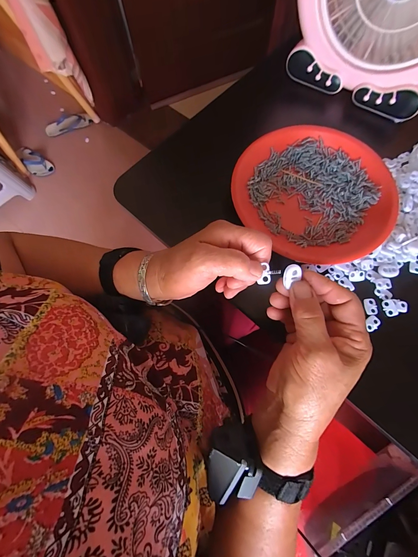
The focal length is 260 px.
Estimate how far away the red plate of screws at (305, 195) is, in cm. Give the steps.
Endpoints: (231, 195), (398, 195)
Physical size ≈ 21.1 cm
Size in the image = 398 - 231 = 167 px
Depth = focal length · physical size / size in the image = 260 · 21.1 / 167 = 32.9 cm
